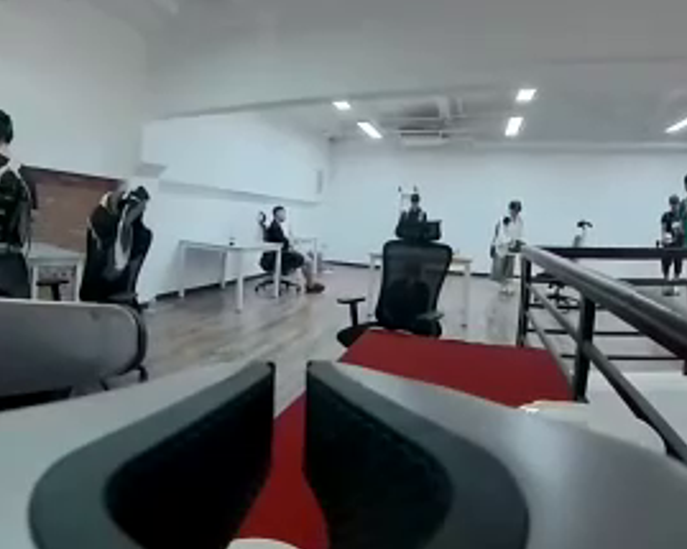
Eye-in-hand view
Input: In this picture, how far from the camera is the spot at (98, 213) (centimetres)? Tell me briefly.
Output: The z-distance from the camera to the spot at (98, 213) is 213.8 centimetres.
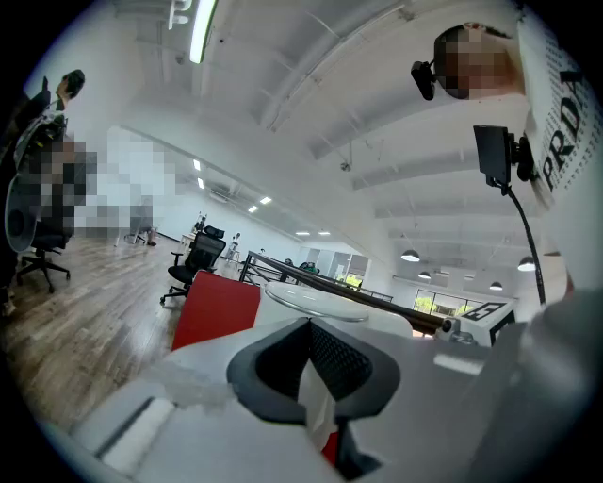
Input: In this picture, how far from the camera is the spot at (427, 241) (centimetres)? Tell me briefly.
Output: The z-distance from the camera to the spot at (427, 241) is 398.1 centimetres.
